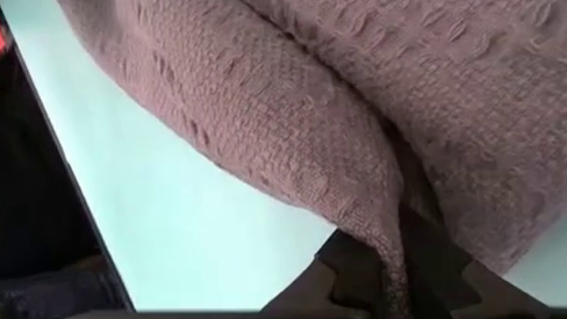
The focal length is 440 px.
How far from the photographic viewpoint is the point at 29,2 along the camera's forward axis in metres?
0.286

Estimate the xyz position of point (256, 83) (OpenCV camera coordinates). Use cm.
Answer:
(-0.7, -2.0, 11.6)

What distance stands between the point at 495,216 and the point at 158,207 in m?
0.181

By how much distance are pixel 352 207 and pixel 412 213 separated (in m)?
0.014

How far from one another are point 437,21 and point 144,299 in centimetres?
24.4

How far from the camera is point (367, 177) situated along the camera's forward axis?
0.097 metres

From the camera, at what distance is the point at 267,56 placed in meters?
0.119

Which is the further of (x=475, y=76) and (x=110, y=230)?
(x=110, y=230)

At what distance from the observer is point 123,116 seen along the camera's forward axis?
0.242 meters

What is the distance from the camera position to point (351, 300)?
0.060 metres

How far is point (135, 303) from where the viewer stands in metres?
0.292

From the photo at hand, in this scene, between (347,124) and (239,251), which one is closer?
(347,124)

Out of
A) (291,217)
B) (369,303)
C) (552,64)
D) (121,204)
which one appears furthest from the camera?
(121,204)

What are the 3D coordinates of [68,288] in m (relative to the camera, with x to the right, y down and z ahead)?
(-0.291, 0.176, 0.640)

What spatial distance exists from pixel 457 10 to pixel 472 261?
6.3 cm

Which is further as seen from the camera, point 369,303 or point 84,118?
point 84,118

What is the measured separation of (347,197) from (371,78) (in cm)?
4.0

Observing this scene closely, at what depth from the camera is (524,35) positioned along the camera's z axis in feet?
0.305

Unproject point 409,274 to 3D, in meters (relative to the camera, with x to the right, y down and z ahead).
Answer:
(0.022, 0.020, 0.074)

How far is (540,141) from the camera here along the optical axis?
9.4cm

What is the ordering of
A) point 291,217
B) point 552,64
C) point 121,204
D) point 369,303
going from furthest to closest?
1. point 121,204
2. point 291,217
3. point 552,64
4. point 369,303

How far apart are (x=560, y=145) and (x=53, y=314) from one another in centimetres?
68.9

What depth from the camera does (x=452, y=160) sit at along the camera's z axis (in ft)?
0.350
